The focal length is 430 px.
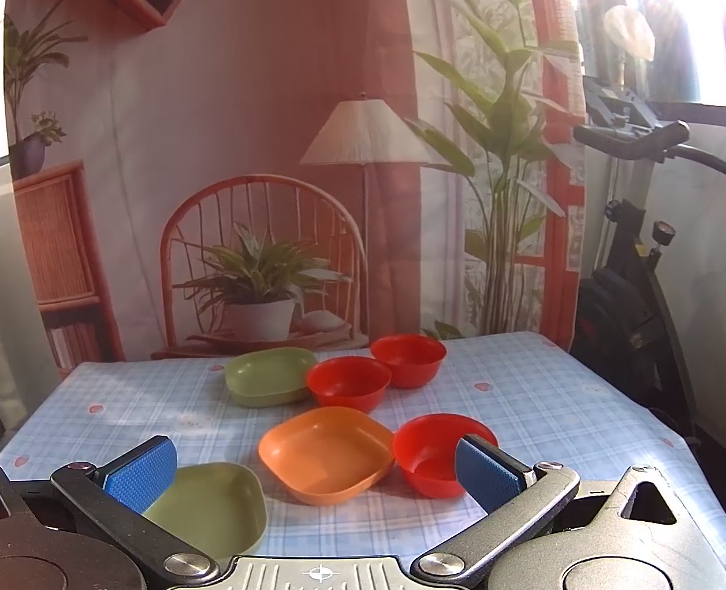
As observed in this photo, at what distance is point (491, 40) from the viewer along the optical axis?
2.355 ft

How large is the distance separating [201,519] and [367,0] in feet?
2.789

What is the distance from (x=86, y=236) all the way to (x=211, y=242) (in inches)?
10.64

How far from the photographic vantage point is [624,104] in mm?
805

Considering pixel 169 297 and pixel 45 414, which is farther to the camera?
pixel 169 297

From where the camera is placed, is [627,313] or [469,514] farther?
[627,313]

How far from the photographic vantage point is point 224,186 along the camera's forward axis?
2.491 ft

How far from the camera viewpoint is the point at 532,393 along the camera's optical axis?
1.988 feet

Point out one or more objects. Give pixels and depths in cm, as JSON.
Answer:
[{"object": "orange plate", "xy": [327, 453], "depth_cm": 49.7}, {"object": "exercise bike", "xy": [636, 279], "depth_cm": 82.2}, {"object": "checked tablecloth", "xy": [538, 396], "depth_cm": 59.8}]

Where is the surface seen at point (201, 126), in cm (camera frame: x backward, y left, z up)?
(-71.7, 28.5, 31.4)

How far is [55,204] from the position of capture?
0.713 meters

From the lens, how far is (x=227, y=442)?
0.524 m

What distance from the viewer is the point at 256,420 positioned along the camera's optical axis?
56.9cm

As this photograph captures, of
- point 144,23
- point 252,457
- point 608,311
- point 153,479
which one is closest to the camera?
point 153,479

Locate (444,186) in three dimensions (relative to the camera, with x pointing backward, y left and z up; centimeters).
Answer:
(-81.1, -15.8, 20.8)

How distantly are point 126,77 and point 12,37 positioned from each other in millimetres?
342

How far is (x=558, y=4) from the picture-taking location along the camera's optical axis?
27.37 inches

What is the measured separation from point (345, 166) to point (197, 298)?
0.386 m
